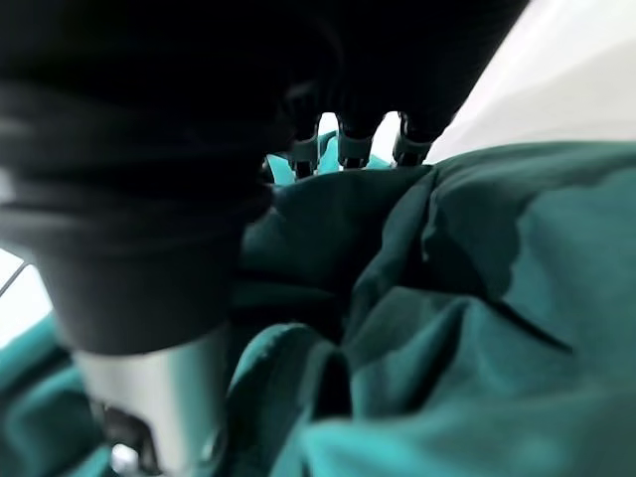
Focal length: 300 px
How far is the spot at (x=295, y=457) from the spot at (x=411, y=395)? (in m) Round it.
0.03
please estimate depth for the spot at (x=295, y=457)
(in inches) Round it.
3
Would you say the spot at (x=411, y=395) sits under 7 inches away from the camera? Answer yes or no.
yes
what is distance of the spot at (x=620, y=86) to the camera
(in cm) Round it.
18
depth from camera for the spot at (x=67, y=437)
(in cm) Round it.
9
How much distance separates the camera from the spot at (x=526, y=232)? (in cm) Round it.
10
